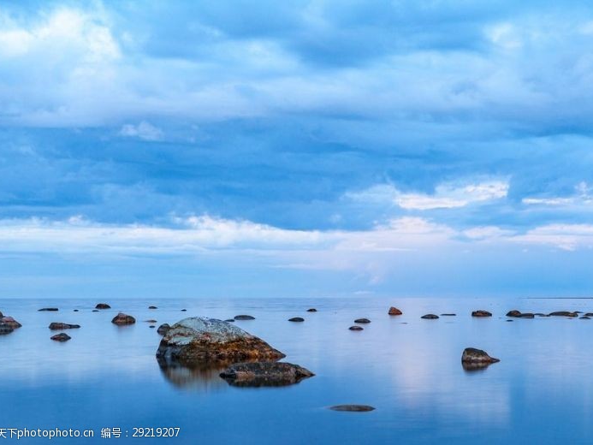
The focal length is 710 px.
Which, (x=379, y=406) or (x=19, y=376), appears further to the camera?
(x=19, y=376)

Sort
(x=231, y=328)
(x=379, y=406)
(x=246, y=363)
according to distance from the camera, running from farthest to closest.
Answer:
(x=231, y=328)
(x=246, y=363)
(x=379, y=406)

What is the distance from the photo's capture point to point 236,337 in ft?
125

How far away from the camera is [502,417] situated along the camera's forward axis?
22.2 m

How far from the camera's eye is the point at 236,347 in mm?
37784

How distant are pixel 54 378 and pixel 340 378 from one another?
1276cm

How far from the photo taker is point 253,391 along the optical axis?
2644 cm

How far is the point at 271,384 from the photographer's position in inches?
1100

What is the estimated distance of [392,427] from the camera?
20325mm

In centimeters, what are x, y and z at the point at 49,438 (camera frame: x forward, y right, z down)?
(1928, -672, 588)

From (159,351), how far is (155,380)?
9945 mm

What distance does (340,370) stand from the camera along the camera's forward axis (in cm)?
3493

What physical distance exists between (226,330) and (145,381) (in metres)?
8.33

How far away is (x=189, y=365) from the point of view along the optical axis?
3548cm

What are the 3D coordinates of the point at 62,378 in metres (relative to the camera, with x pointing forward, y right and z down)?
(31.64, -10.41, 6.97)

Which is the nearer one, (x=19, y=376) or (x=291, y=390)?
(x=291, y=390)

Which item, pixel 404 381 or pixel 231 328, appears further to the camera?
pixel 231 328

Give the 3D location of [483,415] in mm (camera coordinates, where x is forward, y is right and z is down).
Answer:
(22529, 6017, 6202)

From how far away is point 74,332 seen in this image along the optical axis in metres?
65.7

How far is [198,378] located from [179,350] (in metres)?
8.35

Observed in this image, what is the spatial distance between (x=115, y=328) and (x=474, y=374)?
49.1 m

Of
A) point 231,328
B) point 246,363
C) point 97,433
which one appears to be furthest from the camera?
point 231,328

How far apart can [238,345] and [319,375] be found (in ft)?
21.9
